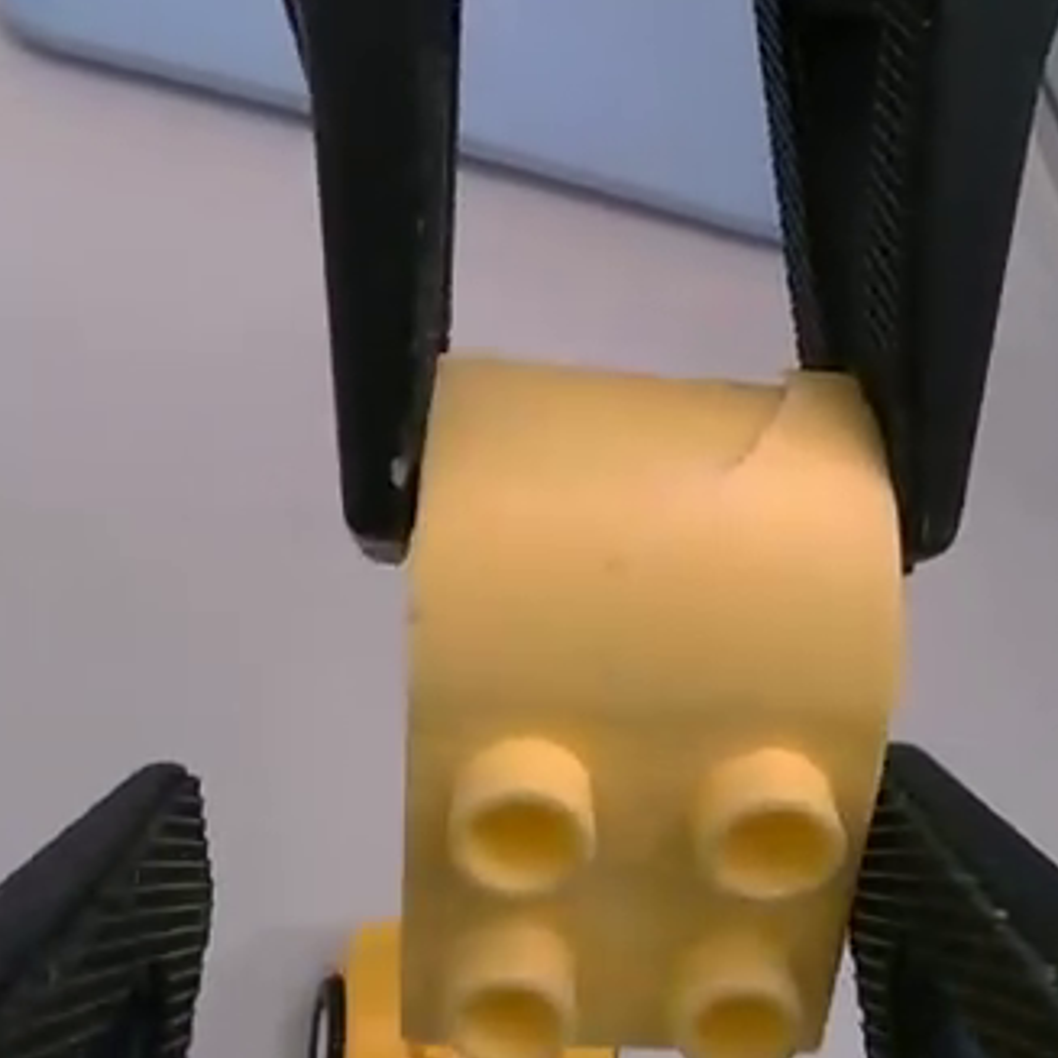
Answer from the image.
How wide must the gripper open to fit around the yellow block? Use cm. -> 3.2 cm
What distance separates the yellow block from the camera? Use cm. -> 8.1 cm
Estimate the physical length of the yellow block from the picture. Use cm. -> 5.0 cm
